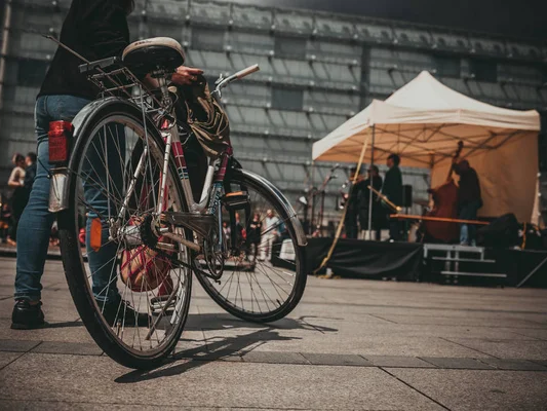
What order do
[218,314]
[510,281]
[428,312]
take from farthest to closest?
[510,281] > [428,312] > [218,314]

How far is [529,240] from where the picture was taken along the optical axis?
33.2 feet

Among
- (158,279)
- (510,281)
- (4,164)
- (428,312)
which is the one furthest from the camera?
(4,164)

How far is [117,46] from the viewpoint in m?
2.54

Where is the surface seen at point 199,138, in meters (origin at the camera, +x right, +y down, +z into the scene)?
(-0.39, -0.36, 2.80)

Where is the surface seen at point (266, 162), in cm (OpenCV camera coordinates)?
(-60, -356, 4431)

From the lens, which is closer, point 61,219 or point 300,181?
point 61,219

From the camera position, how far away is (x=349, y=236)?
12.5 metres

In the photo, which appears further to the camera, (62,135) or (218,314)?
(218,314)

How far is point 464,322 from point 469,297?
291cm

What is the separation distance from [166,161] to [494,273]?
8.46 metres

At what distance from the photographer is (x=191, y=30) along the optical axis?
45165 mm

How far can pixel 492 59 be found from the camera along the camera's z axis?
48.4 meters

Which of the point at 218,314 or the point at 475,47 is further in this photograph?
the point at 475,47

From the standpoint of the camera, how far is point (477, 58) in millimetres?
48143

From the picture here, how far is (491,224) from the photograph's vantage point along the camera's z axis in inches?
373

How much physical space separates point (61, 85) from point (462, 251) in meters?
8.13

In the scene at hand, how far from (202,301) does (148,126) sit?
2296 mm

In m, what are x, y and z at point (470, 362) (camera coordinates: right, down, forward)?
(0.84, 0.67, 2.27)

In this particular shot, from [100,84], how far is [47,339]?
1.06 meters

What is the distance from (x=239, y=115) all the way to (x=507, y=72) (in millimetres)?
24814

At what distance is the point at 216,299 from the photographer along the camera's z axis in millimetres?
2967

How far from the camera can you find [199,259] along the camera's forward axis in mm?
2662
